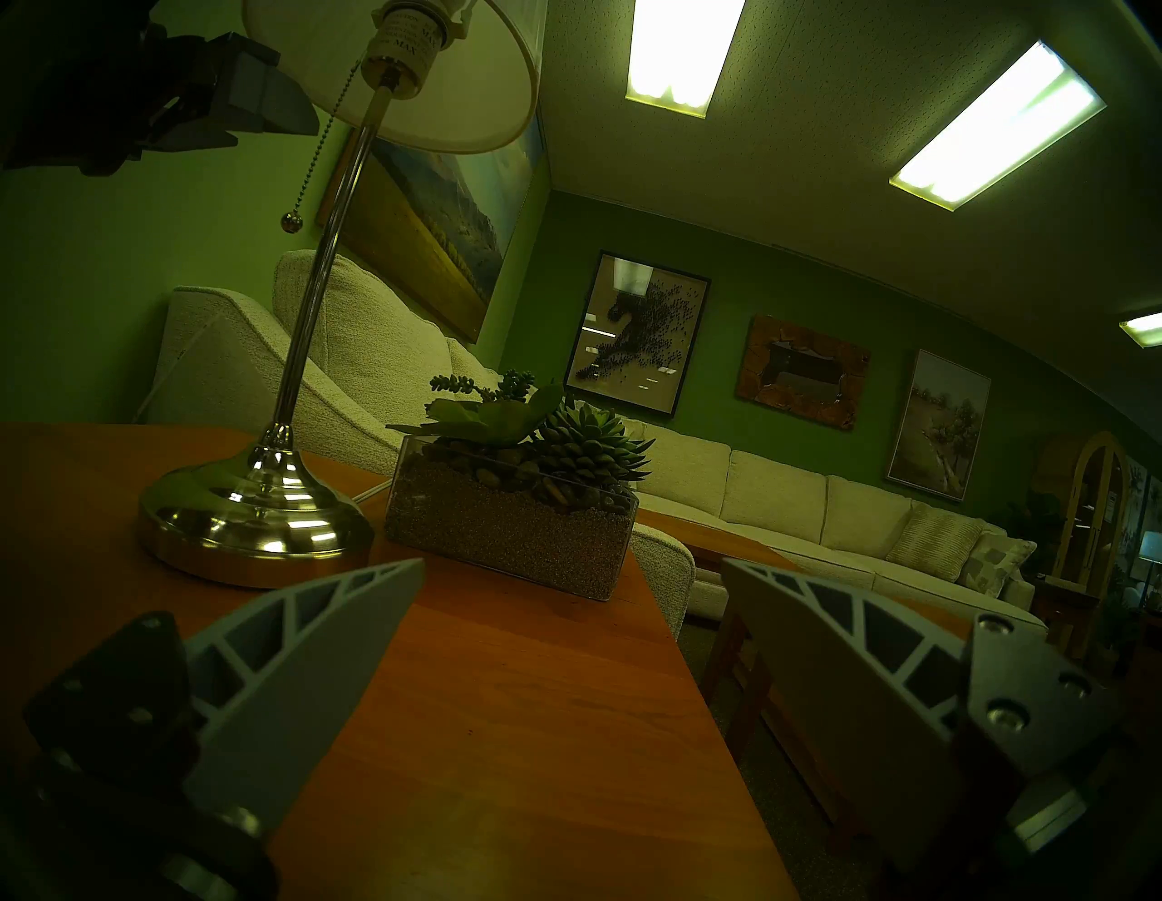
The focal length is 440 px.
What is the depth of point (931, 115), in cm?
149.1
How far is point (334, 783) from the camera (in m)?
0.124
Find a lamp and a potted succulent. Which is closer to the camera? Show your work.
Lamp: pixel (248, 517), depth ≈ 23.4 cm
Potted succulent: pixel (514, 480), depth ≈ 35.5 cm
Comparison: 23.4 < 35.5
Closer: lamp
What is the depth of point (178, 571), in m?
0.213
